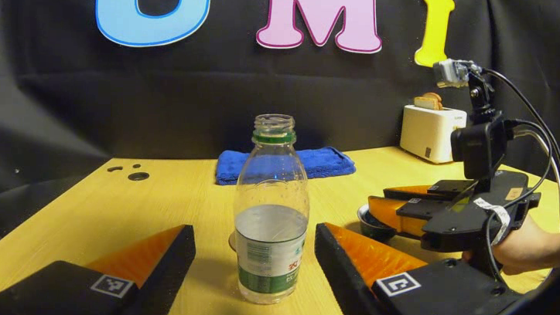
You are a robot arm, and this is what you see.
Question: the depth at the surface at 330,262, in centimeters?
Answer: 13.1 cm

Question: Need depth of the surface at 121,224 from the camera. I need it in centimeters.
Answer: 35.3 cm

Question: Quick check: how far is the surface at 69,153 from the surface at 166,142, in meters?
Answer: 0.302 m

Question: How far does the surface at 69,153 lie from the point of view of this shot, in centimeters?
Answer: 50.6 cm

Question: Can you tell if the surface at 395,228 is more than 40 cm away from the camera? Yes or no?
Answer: no

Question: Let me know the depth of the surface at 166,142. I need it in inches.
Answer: 23.3 in

